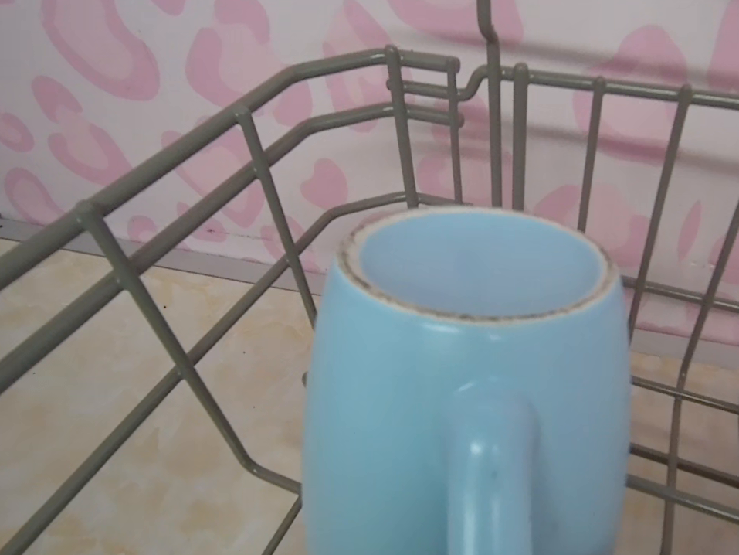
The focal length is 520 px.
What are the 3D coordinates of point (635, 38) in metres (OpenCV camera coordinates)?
(0.125, -0.105, 0.230)

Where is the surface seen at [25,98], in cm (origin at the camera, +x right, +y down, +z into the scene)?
(-22.3, -11.0, 42.2)

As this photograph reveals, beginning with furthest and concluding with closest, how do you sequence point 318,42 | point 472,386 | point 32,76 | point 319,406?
point 32,76, point 318,42, point 319,406, point 472,386

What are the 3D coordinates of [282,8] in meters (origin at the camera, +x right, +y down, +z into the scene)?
(-0.041, -0.130, 0.300)

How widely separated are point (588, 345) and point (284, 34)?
0.272 metres

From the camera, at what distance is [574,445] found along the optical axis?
84 mm

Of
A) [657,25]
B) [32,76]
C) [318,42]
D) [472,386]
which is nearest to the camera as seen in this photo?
[472,386]

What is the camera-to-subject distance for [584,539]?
85 mm

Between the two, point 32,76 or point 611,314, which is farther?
point 32,76

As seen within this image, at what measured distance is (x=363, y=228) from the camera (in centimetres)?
11.2

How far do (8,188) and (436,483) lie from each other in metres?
0.511

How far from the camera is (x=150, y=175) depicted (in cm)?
17.2

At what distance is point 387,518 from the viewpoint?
3.69 inches

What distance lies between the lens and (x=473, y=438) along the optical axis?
7.7 cm

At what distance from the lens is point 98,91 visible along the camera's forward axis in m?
0.390

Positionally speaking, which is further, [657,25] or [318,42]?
[318,42]

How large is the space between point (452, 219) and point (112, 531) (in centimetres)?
23.6

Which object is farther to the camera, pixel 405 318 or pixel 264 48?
pixel 264 48

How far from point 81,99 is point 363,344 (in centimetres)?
37.8

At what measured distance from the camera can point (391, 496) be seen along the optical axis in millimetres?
92

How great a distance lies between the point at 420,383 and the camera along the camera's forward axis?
0.281 ft

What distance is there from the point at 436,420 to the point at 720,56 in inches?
9.13

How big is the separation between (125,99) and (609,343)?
1.225 ft
